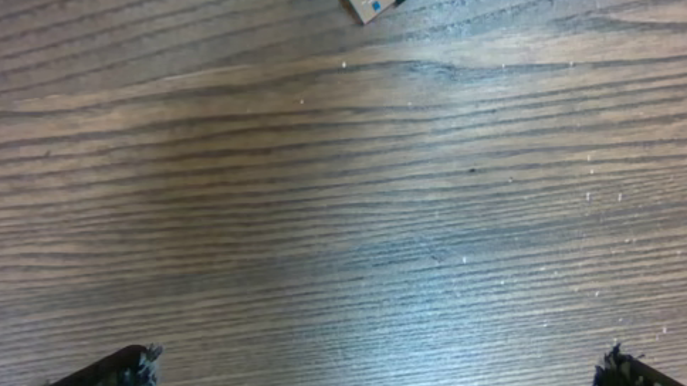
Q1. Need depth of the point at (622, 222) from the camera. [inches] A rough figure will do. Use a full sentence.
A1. The camera sees the point at (622, 222) at a depth of 7 inches.

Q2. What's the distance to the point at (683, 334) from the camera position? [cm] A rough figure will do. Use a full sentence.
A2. In camera coordinates, the point at (683, 334) has a depth of 19 centimetres.

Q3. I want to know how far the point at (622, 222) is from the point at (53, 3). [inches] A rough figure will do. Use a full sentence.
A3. As the crow flies, the point at (622, 222) to the point at (53, 3) is 9 inches.

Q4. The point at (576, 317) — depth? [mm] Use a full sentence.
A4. In this image, the depth of the point at (576, 317) is roughly 187 millimetres.

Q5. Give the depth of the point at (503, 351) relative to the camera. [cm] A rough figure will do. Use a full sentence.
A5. Seen from the camera, the point at (503, 351) lies at a depth of 19 centimetres.

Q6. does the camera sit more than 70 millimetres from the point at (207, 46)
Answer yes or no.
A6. Yes.

